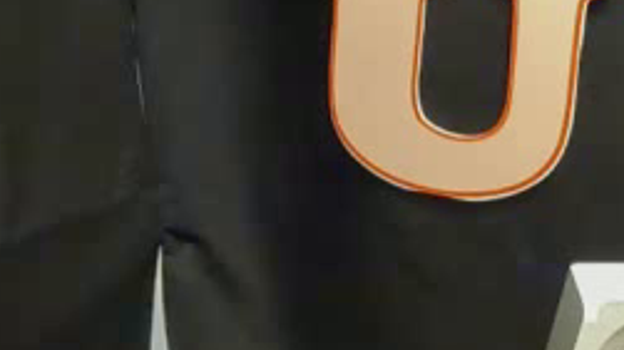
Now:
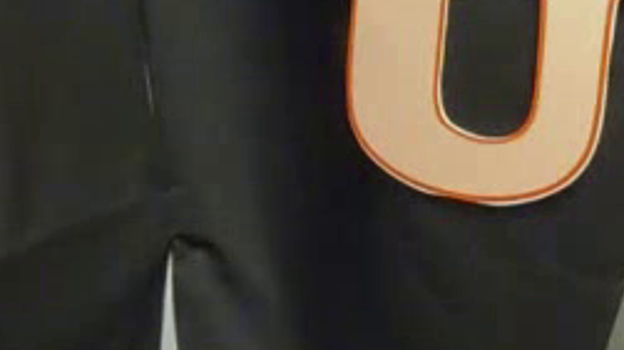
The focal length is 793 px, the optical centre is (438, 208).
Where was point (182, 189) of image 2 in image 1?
[170, 186]
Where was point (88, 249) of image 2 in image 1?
[79, 242]
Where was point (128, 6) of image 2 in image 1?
[119, 9]
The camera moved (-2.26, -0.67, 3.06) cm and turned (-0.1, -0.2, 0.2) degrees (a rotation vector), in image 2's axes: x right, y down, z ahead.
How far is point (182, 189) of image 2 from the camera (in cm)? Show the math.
Same point in image 1: (170, 186)
Lens distortion: too large to triangulate
Depth by eye: about 92.0 cm
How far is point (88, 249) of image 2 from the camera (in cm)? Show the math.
Same point in image 1: (79, 242)
Lens distortion: too large to triangulate
Depth by eye: about 78.1 cm
